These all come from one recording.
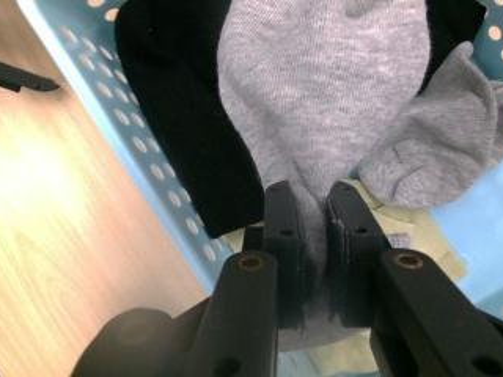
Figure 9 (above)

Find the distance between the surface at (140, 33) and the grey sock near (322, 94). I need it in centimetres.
12.8
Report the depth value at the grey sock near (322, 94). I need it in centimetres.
9.6
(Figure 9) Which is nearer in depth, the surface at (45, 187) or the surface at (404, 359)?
surface at (404, 359)
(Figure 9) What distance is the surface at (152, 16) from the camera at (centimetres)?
18.8
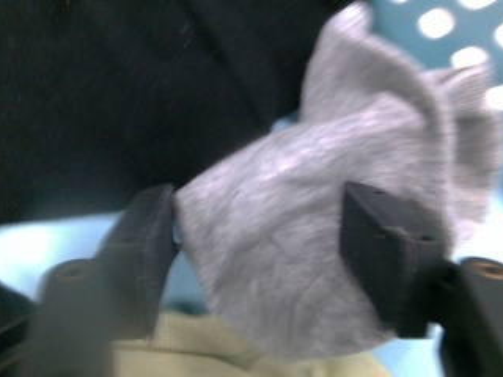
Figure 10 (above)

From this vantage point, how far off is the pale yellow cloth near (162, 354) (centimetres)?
9.3
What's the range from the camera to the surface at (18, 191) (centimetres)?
10.3
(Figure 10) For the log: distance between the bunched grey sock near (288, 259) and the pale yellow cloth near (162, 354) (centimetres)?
4.4
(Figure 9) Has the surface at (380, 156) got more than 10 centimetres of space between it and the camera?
Yes
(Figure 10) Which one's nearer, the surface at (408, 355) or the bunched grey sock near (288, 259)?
bunched grey sock near (288, 259)
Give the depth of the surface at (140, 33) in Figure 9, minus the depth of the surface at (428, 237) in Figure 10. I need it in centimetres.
11.0
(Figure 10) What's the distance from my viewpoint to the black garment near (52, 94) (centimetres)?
10.1
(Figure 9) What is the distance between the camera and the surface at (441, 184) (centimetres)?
20.0
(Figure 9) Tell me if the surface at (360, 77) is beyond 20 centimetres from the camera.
No
